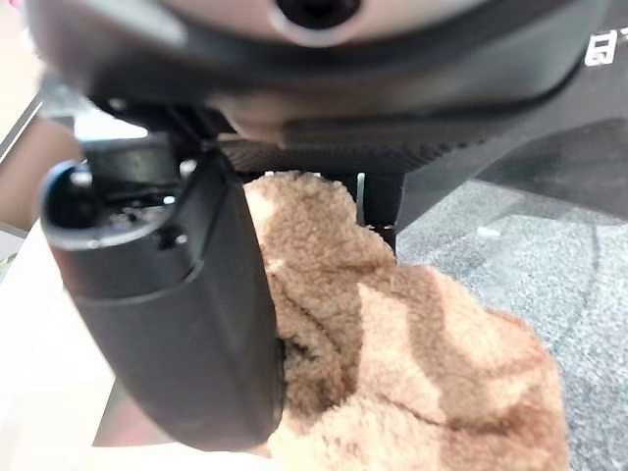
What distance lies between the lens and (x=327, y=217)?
88 mm

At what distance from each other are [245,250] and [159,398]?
3.5cm

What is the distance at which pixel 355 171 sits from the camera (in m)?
0.09

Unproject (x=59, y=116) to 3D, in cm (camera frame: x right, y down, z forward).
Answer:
(-4.3, -2.2, 5.1)

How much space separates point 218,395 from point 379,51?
7.0 centimetres

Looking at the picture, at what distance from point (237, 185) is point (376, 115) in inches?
1.28

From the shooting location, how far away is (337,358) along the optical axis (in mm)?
79

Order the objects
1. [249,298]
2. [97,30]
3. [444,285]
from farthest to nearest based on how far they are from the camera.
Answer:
[444,285] → [249,298] → [97,30]

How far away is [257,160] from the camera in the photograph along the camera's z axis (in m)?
0.08

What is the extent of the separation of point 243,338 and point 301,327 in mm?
21

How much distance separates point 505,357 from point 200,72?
3.77 inches

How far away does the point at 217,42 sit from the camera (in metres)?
0.04

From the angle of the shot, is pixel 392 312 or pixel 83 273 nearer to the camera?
pixel 83 273

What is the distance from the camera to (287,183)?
0.299ft

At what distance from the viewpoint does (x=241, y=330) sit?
0.202 feet

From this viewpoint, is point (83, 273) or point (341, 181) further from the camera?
point (341, 181)

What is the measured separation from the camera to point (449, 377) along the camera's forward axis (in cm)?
7.9

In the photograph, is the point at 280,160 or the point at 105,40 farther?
the point at 280,160

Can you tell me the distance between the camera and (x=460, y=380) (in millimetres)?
79

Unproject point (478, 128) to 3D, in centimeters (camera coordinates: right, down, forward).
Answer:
(2.9, -2.1, 5.2)

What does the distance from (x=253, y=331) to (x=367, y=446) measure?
0.04m

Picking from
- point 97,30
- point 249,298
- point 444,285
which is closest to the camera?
point 97,30

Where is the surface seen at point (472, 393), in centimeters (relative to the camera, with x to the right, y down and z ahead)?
(4.2, 3.9, 7.8)
